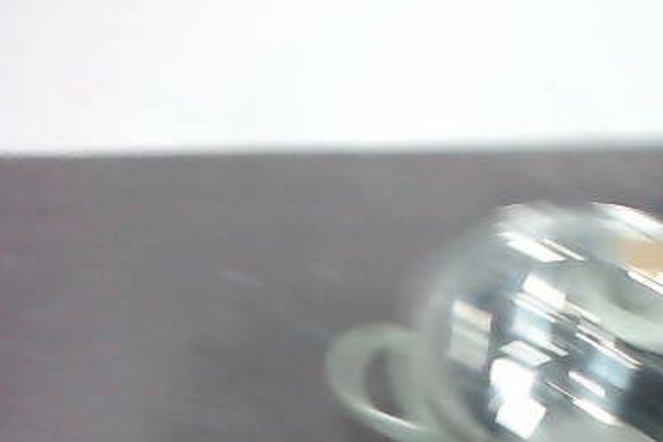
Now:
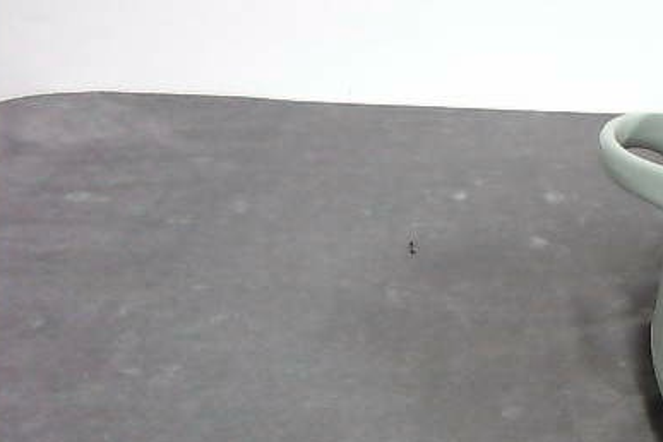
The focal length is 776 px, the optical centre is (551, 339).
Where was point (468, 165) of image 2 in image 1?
[260, 239]
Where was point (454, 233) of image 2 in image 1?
[253, 333]
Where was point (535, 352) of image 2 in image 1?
out of view
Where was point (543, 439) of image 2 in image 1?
out of view
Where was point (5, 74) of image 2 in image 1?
out of view
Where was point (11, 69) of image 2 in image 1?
out of view
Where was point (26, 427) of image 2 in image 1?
out of view
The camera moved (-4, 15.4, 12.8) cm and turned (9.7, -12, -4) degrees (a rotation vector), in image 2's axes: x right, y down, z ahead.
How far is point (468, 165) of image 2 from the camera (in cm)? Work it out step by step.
In image 1: (260, 239)
Lens distortion: small
Corrected for the turn = (260, 239) rotated by (-9.7, 12, 4) degrees = (439, 360)
Parallax in y = 360 − 165 = 195 px
Pixels from centre = 360 − 339 = 21 px
Depth = (focal length × move down − pixels from centre × move ahead) / parallax = (776 × 15.4 − 21 × 12.8) / 195 = (11950.4 − 268.8) / 195 = 11681.6 / 195 = 59.9 cm
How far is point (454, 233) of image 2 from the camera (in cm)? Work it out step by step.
In image 1: (253, 333)
Lens distortion: small
Corrected for the turn = (253, 333) rotated by (-9.7, 12, 4) degrees = (423, 448)
Parallax in y = 448 − 233 = 215 px
Pixels from centre = 448 − 339 = 109 px
Depth = (focal length × move down − pixels from centre × move ahead) / parallax = (776 × 15.4 − 109 × 12.8) / 215 = (11950.4 − 1395.2) / 215 = 10555.2 / 215 = 49.1 cm
